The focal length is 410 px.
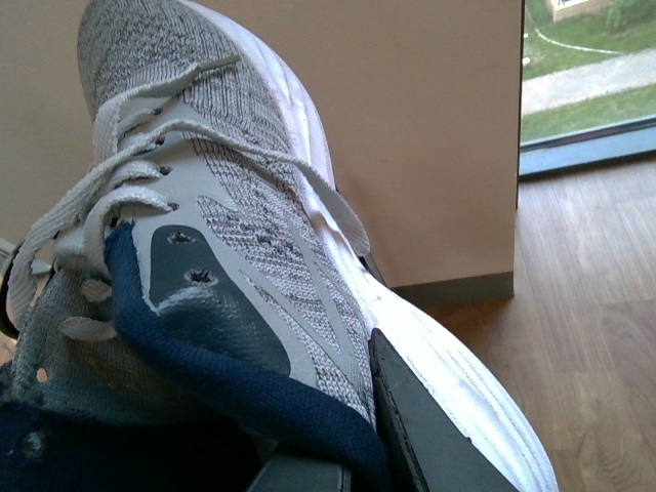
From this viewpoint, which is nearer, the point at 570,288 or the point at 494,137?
the point at 494,137

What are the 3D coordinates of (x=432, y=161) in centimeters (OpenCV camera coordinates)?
(14.0, -12.0, 54.8)

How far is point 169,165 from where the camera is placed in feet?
0.324

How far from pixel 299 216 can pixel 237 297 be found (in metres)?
0.041

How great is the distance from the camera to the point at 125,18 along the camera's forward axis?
0.475 feet

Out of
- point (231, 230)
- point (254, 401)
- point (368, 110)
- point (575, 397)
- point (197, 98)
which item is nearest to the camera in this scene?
point (254, 401)

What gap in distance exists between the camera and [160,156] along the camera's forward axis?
102mm

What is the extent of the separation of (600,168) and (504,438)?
1.114 meters

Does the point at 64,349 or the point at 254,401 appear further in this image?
the point at 64,349

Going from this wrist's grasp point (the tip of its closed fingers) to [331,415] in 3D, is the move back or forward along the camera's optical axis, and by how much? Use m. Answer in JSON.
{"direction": "back", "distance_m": 0.038}

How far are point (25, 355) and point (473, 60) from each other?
0.468 m

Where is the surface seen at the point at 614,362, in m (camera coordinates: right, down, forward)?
(0.547, 0.213, 0.772)

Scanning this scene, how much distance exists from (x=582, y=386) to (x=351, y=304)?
86.5 cm

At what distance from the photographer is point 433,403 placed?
7.2cm

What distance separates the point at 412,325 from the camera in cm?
12.2

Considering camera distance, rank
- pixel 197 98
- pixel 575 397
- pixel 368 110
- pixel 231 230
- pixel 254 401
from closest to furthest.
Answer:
pixel 254 401
pixel 231 230
pixel 197 98
pixel 368 110
pixel 575 397

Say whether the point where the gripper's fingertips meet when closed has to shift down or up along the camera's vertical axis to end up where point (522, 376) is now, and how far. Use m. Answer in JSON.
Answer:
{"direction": "down", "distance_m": 0.231}

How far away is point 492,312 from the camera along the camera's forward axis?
36.00 inches

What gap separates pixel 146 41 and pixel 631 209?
1.093 meters

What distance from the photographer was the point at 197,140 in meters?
0.106

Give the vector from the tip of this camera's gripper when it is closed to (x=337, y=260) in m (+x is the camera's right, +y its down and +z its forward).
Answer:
(-0.005, -0.020, 0.020)

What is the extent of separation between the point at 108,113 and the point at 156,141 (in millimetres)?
24

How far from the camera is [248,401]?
61mm

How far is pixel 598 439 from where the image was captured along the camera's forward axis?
2.330ft

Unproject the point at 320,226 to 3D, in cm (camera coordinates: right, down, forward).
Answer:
(-0.2, -0.7, 12.3)

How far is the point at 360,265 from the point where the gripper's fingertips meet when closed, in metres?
0.038

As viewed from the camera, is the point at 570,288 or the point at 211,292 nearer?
the point at 211,292
